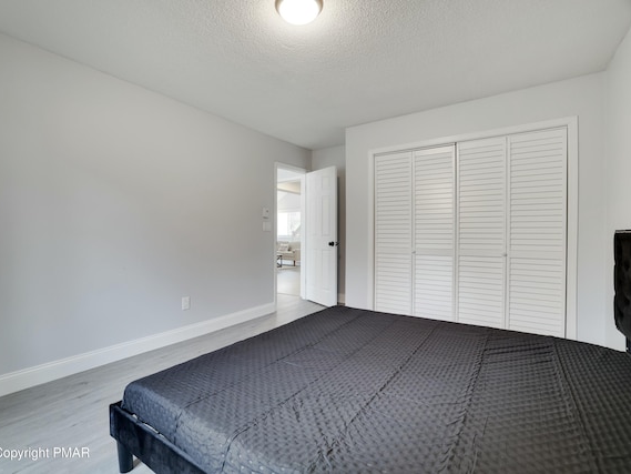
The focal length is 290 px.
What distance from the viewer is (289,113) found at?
330 cm

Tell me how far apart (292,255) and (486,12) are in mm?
7969

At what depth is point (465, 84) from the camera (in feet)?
8.82

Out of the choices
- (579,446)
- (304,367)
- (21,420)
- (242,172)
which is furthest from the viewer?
(242,172)

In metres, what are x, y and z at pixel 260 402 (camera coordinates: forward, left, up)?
(1.06, 0.21, -0.61)

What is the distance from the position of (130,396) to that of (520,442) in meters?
1.44

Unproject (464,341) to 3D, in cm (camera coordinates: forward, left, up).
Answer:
(170, -84, -60)

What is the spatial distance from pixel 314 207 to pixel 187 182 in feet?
6.67

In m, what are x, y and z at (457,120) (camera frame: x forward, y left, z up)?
(3.08, -1.46, 1.21)

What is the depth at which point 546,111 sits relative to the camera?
2699 millimetres

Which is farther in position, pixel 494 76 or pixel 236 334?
pixel 236 334

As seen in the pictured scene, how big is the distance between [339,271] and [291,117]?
2.39 m

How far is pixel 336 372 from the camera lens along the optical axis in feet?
4.28

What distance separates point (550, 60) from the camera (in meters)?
2.33

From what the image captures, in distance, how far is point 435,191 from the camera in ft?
10.6

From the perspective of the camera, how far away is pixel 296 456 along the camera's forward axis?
31.8 inches

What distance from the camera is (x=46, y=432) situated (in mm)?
1595

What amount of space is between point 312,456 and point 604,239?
9.75ft

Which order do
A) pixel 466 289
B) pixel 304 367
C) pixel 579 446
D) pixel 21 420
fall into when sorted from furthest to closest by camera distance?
pixel 466 289
pixel 21 420
pixel 304 367
pixel 579 446

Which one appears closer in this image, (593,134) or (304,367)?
(304,367)

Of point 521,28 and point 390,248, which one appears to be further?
point 390,248

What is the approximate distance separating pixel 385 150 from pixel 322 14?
1.89m

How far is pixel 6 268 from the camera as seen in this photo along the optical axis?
6.32 ft
